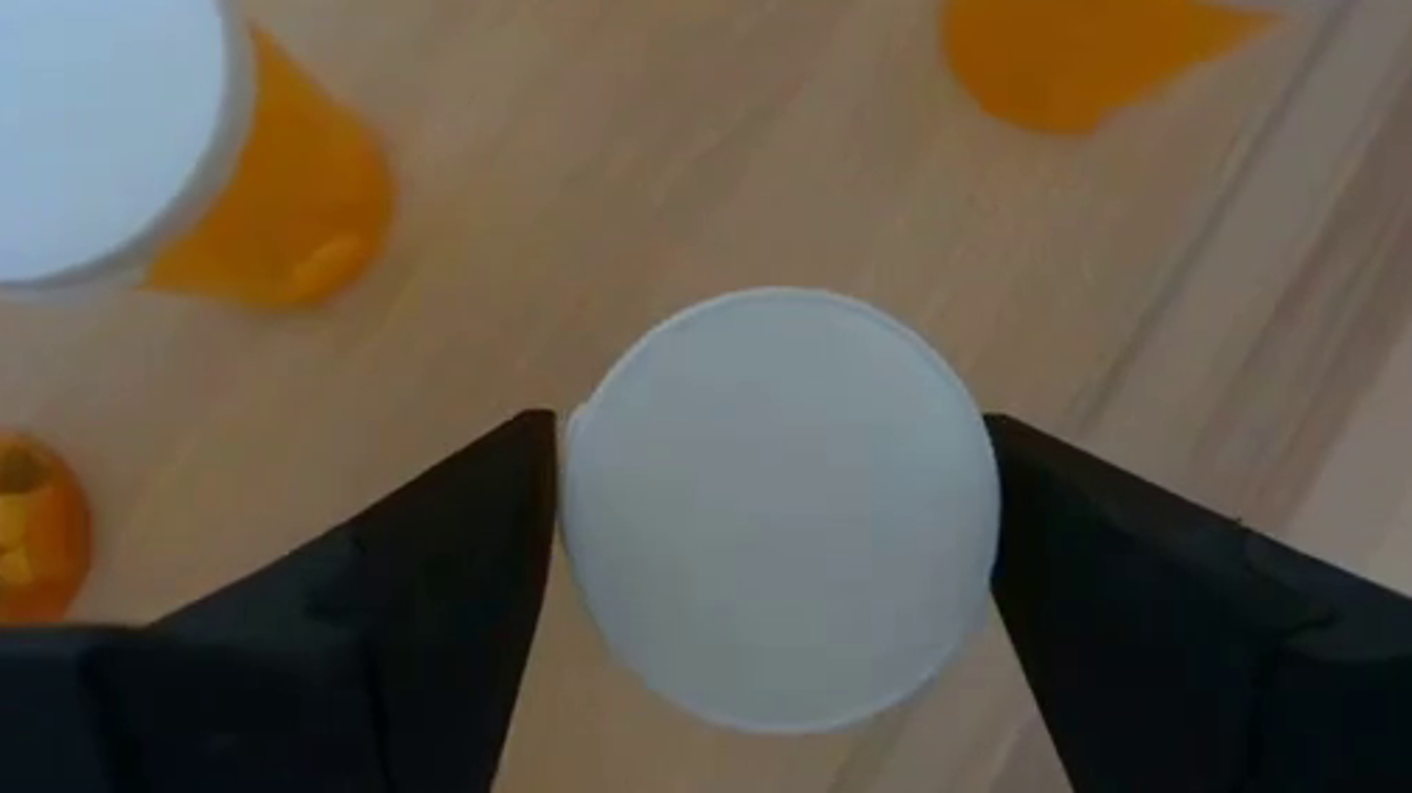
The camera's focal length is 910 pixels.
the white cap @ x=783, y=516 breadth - 4 cm
